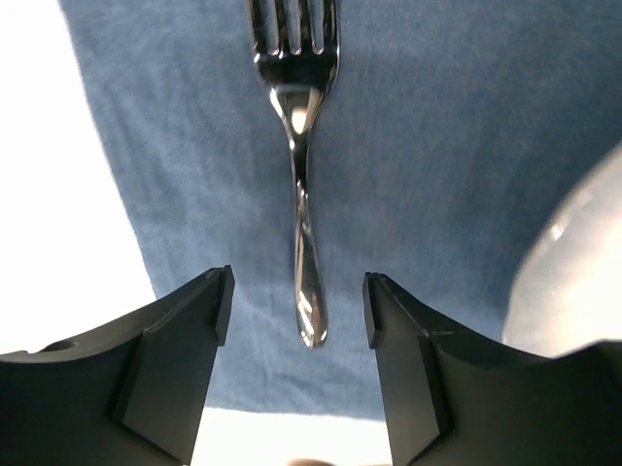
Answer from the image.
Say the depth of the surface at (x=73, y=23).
I'd say 0.12 m.
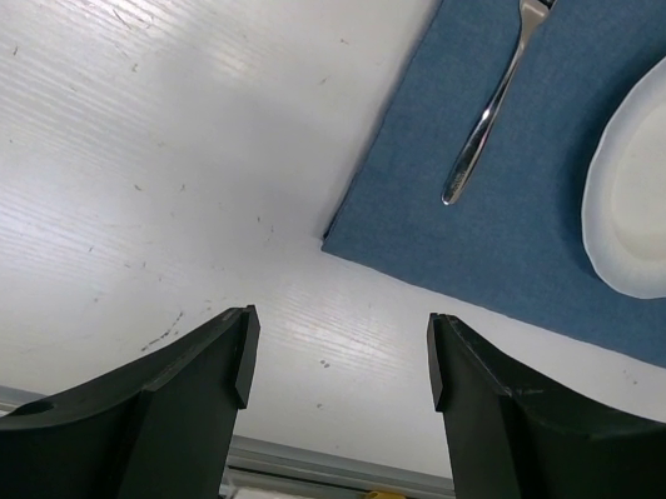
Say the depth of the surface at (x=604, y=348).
I'd say 0.47 m.
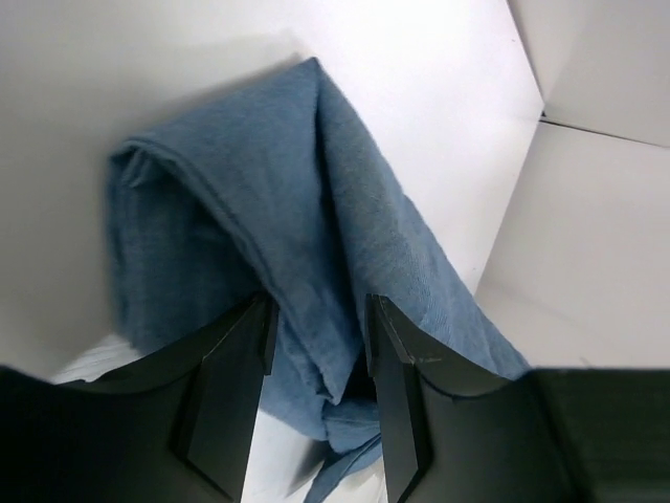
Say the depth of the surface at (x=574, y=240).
I'd say 0.59 m.
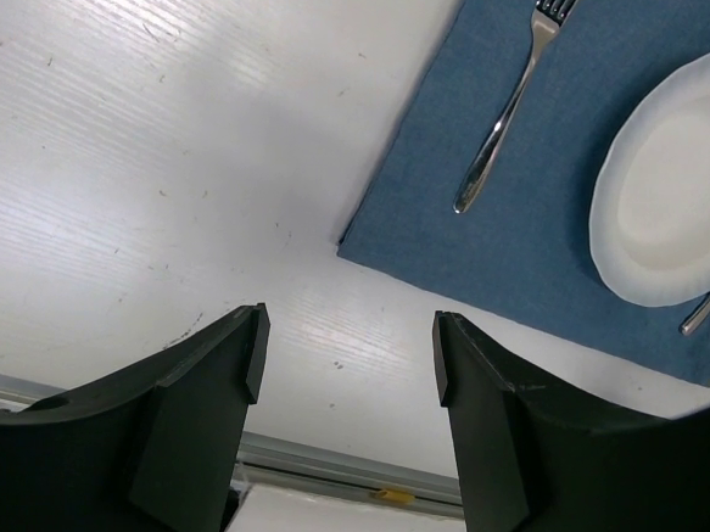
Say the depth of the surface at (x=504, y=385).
I'd say 0.09 m.
